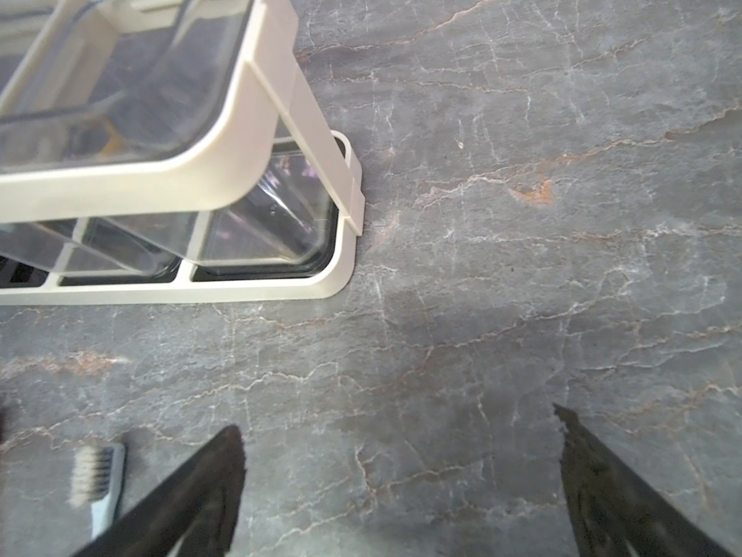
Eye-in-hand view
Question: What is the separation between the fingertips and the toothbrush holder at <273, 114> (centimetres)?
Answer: The toothbrush holder at <273, 114> is 9.5 centimetres away.

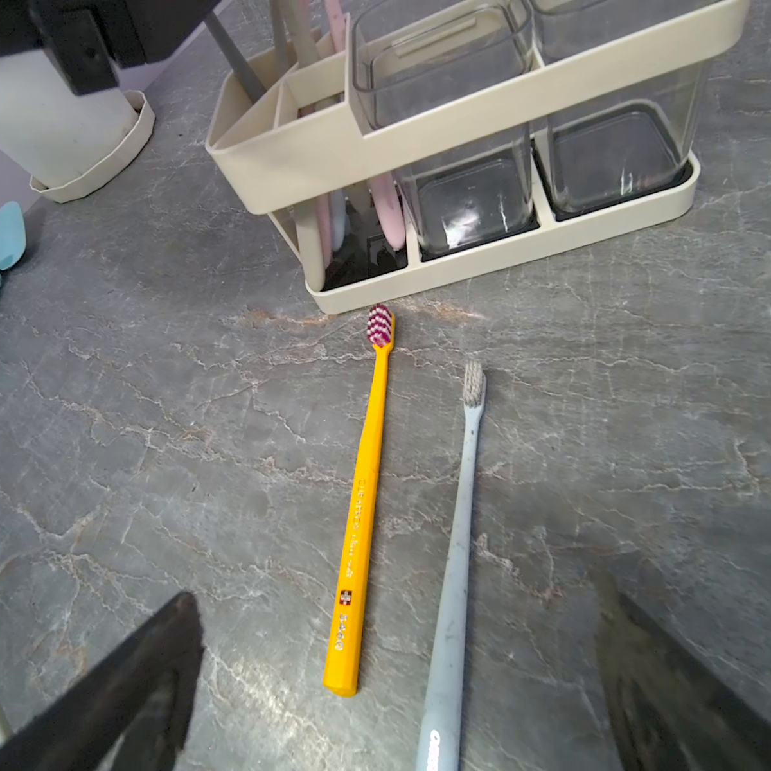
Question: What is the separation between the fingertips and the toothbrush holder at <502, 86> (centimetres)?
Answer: The toothbrush holder at <502, 86> is 18.5 centimetres away.

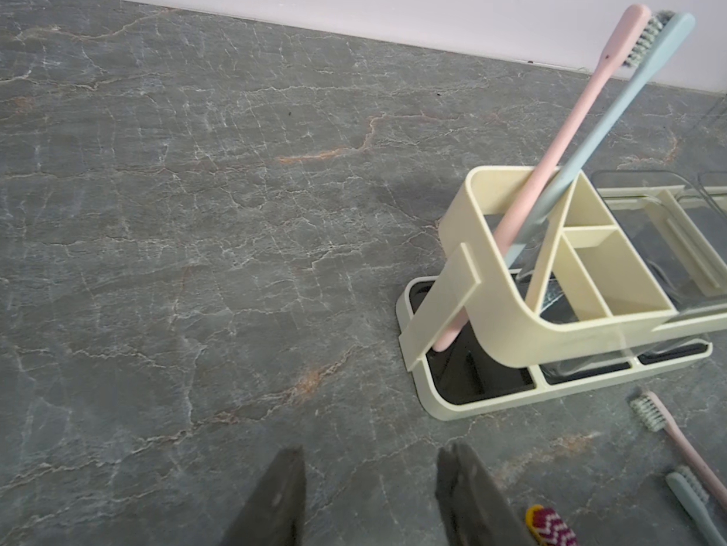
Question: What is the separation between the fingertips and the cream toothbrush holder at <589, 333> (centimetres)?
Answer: The cream toothbrush holder at <589, 333> is 10.4 centimetres away.

